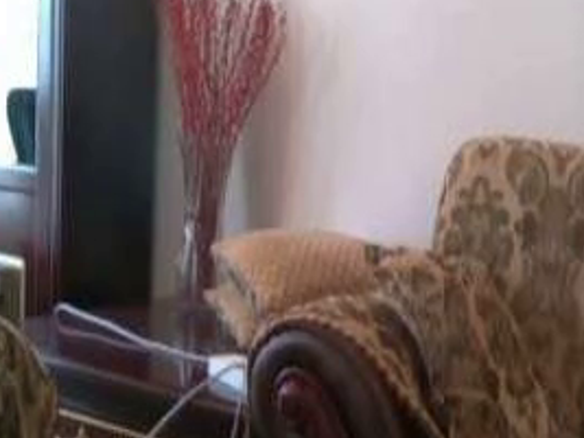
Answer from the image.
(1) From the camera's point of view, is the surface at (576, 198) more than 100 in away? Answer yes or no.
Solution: No.
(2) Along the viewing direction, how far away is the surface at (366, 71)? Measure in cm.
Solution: 219.0 cm.
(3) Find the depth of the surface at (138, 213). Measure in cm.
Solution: 256.0 cm.
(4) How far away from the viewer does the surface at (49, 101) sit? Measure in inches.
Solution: 89.4 in.
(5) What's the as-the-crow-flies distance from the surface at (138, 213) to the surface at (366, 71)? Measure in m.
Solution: 0.896 m.
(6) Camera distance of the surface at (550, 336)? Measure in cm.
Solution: 155.0 cm.
